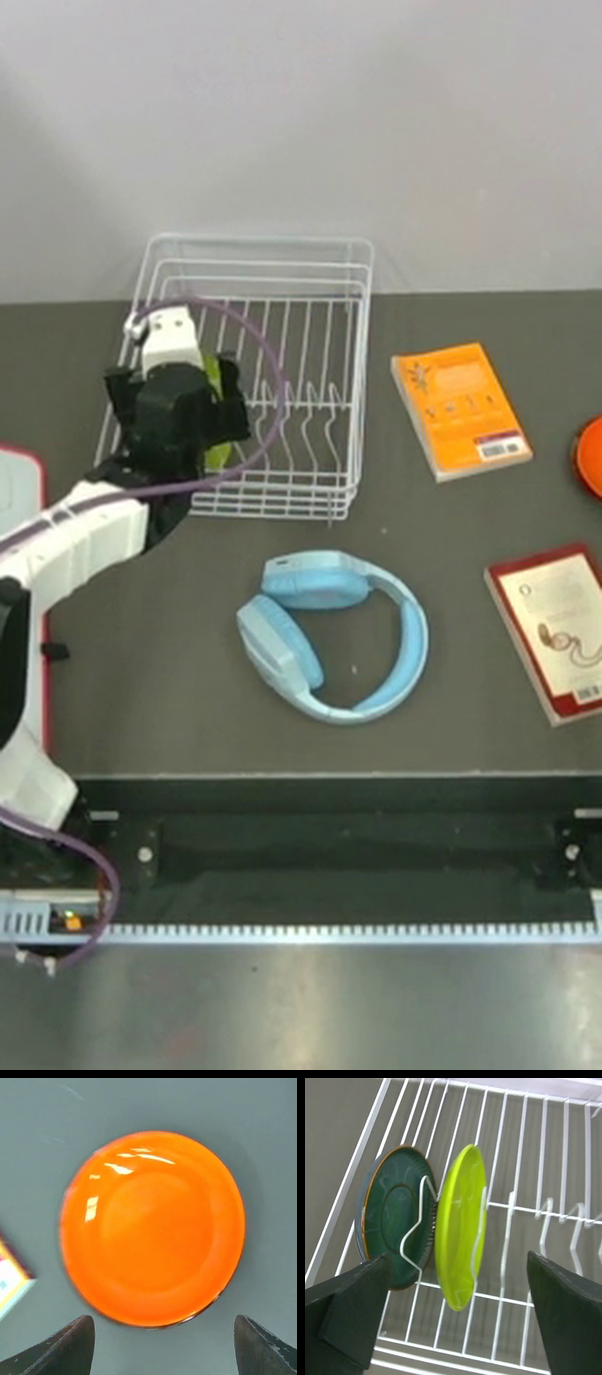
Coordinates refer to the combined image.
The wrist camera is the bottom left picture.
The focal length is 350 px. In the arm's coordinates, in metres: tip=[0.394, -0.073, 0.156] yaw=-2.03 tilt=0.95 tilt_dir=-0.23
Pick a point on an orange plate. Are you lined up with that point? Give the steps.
Orange plate: at (153, 1227)
Going straight down, the gripper lands at: (217, 1307)
Gap right in the picture ≈ -0.051 m
Gap up in the picture ≈ 0.065 m
Picture right, in the arm's axes = (cos(yaw), sin(yaw)) = (cos(-2.03), sin(-2.03)) = (-0.443, -0.896)
Picture up, in the arm's axes = (-sin(yaw), cos(yaw)) = (0.896, -0.443)
Move = gap right * picture right + gap up * picture up = -0.051 * (-0.443, -0.896) + 0.065 * (0.896, -0.443) = (0.081, 0.017) m
New position = tip + move = (0.394, -0.073) + (0.081, 0.017) = (0.475, -0.056) m
Distance to move = sqrt(0.081^2 + 0.017^2) = 0.083 m
Lined up (within 0.02 m)? 0.083 >= 0.02, so no
